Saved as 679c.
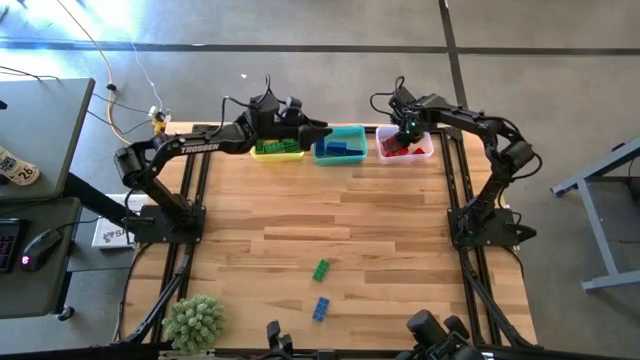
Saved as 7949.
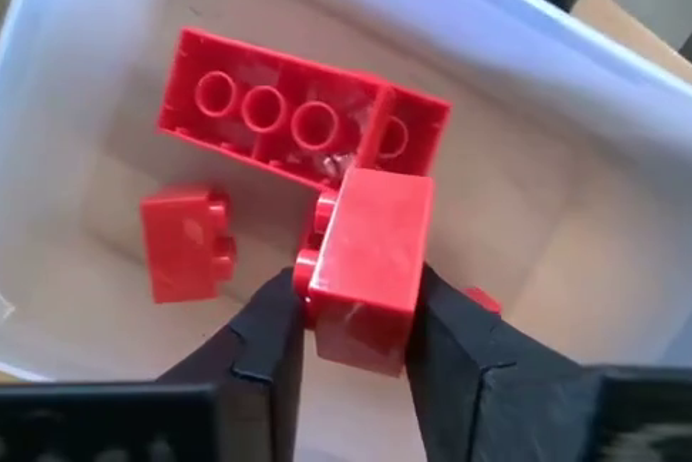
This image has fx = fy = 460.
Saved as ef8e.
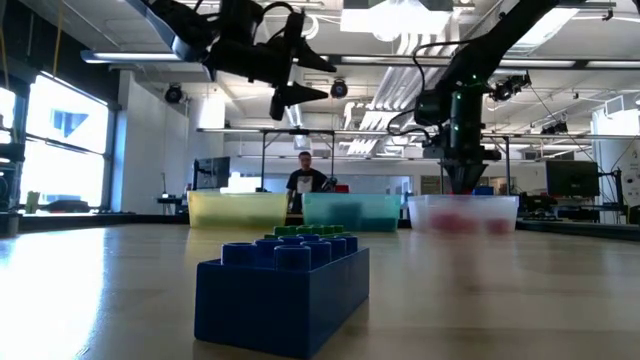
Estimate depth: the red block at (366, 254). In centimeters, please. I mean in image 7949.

The red block at (366, 254) appears at a camera distance of 8.6 cm.

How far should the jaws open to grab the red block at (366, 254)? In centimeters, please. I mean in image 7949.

A grasp on the red block at (366, 254) requires a jaw opening of about 2.3 cm.

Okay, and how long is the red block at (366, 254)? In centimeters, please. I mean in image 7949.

Based on the photo, the length of the red block at (366, 254) is estimated at 4.0 cm.

